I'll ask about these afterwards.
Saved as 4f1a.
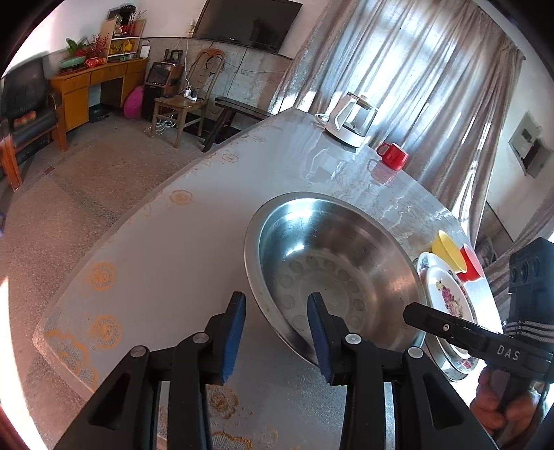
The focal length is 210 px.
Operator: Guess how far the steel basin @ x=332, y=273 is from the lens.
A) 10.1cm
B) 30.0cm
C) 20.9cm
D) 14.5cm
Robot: C)
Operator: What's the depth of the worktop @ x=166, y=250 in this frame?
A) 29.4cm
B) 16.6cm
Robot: B)
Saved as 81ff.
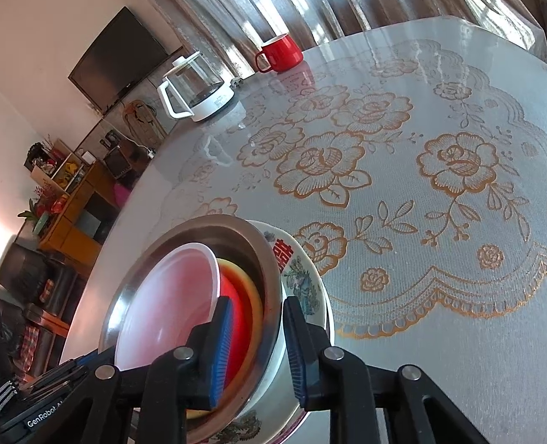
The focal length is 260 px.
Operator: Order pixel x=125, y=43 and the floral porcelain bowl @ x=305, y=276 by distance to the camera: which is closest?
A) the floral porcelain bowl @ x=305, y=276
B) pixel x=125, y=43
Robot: A)
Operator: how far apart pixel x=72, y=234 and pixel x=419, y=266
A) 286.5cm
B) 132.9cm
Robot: A)
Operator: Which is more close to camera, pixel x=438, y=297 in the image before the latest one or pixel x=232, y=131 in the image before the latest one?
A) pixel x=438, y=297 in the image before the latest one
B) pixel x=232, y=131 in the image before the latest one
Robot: A)
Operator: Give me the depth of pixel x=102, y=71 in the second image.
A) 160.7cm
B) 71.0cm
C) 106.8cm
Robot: A)
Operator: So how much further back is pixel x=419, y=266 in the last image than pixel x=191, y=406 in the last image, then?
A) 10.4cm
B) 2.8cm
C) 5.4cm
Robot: A)
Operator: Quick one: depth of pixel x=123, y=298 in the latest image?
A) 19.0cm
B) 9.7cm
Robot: A)
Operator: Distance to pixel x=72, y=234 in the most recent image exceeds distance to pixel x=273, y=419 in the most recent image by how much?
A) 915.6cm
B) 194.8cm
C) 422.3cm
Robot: B)
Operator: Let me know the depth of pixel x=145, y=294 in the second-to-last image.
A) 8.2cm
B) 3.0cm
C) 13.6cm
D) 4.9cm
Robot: C)
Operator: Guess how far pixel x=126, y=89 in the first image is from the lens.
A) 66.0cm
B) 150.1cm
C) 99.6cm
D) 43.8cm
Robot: B)
